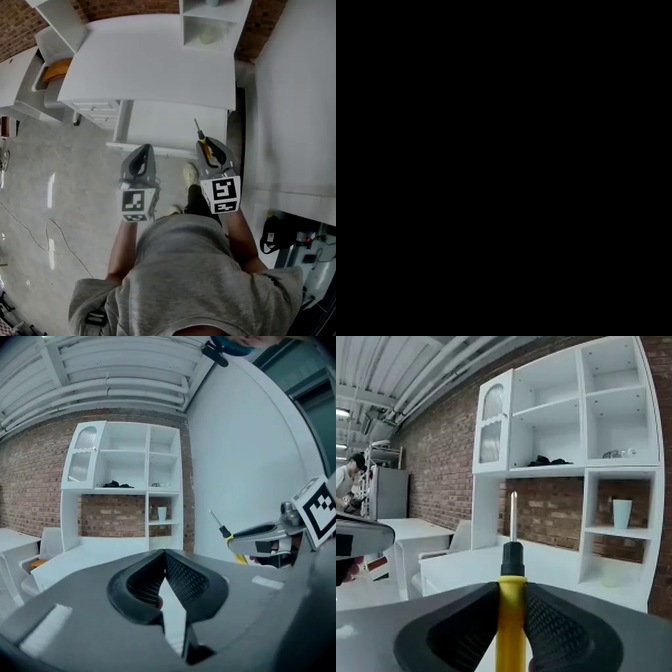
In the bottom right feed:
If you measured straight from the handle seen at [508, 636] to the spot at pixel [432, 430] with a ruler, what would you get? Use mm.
2557 millimeters
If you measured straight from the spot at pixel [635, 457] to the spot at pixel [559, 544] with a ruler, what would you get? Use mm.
677 millimeters
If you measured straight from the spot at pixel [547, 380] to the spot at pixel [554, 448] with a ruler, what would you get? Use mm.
447 millimeters
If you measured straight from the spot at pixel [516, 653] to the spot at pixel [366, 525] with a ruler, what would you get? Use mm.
174 millimeters
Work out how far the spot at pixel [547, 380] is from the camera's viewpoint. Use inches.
35.7 inches
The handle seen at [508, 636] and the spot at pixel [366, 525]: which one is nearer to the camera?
the handle seen at [508, 636]
